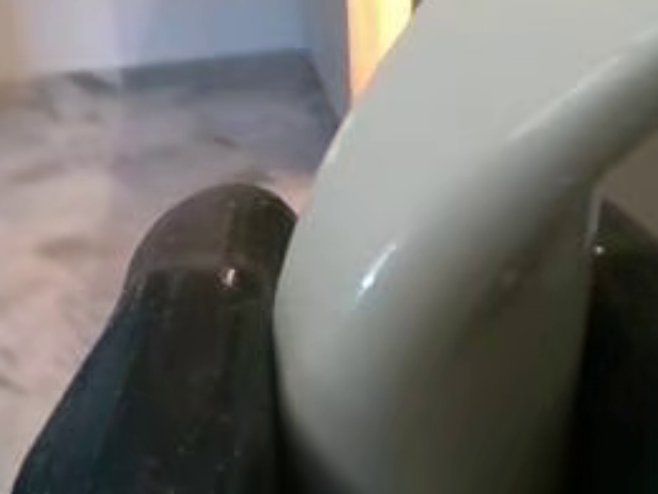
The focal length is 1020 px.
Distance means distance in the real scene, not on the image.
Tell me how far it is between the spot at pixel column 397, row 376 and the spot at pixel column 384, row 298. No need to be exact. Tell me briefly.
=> About 5 millimeters, straight-line.
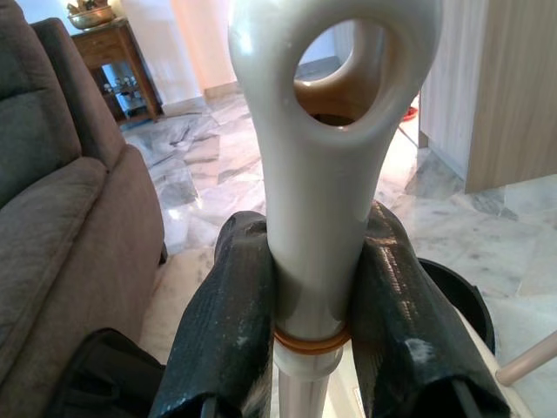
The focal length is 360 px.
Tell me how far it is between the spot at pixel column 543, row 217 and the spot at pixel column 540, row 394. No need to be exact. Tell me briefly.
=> About 608 millimeters, straight-line.
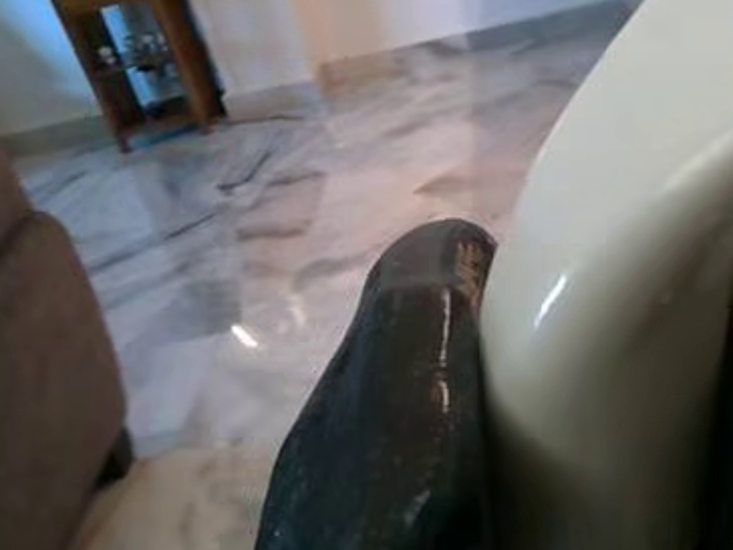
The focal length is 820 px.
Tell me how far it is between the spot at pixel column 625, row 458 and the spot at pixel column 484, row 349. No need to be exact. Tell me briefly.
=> About 14 millimeters, straight-line.
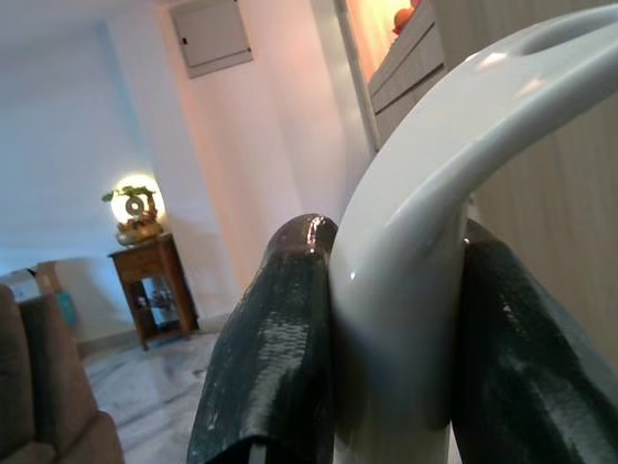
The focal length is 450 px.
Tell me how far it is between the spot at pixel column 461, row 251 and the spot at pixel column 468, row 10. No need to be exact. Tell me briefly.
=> About 1068 millimeters, straight-line.
